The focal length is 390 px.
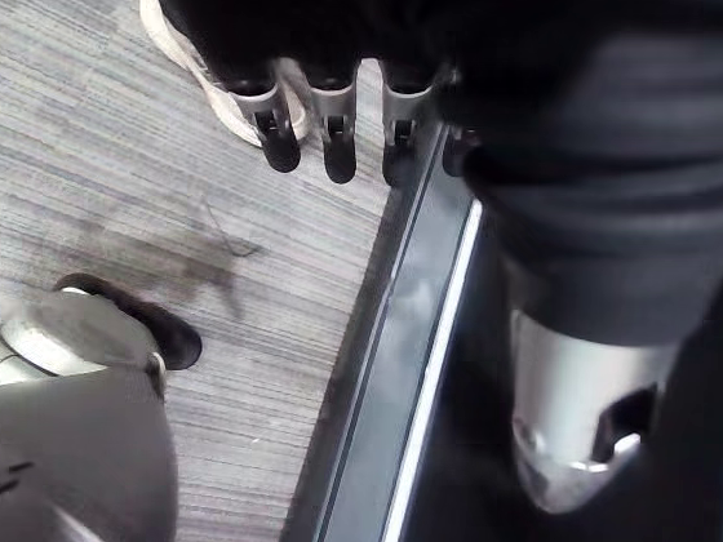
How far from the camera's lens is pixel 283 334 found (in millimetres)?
612

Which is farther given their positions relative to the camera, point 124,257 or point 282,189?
point 282,189

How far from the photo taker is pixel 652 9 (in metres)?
0.041

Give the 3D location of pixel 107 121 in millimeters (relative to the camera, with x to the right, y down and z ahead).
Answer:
(-340, -201, 551)

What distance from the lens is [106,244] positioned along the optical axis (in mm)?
541

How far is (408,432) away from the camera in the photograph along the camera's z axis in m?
0.514

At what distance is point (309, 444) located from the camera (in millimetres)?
611

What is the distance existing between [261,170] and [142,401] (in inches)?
18.71

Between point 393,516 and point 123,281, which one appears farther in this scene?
point 123,281

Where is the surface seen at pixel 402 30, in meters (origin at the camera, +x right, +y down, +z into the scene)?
(0.007, -0.043, 0.070)

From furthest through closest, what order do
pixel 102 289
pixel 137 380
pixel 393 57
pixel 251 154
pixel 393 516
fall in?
pixel 251 154, pixel 102 289, pixel 393 516, pixel 137 380, pixel 393 57

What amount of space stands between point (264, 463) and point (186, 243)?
33.9cm

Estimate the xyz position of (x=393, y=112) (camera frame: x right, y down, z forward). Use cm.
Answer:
(1.1, -5.5, 13.7)

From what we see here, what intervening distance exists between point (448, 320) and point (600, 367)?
18.62 inches

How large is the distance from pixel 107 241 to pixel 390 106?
0.533 metres

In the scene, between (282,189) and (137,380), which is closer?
(137,380)

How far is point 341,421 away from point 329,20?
51.6 cm

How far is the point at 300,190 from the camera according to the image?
0.637 metres

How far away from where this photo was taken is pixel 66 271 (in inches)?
20.64

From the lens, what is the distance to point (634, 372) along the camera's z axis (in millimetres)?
74

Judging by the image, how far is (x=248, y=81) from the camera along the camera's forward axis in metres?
0.103

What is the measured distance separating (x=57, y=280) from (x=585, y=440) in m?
0.613

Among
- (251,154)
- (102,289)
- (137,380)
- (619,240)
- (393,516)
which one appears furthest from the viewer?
(251,154)
